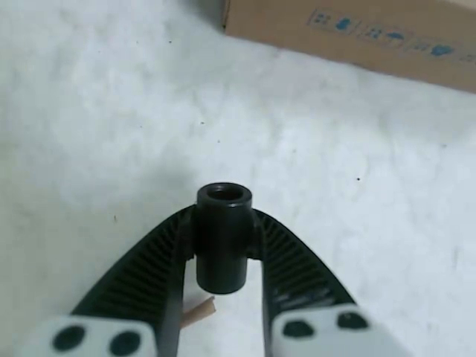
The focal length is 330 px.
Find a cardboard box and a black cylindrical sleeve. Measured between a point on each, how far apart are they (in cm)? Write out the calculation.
Cardboard box: at (282, 18), depth ≈ 13.5 cm
Black cylindrical sleeve: at (224, 227), depth ≈ 11.1 cm
Gap in the image plane ≈ 8.3 cm
Depth gap = 13.5 − 11.1 = 2.4 cm
Total distance = √(gap in the image plane² + depth gap²) = √(8.3² + 2.4²) = 8.6 cm
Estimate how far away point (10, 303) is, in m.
0.12
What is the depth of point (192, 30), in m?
0.15
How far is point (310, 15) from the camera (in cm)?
13.1
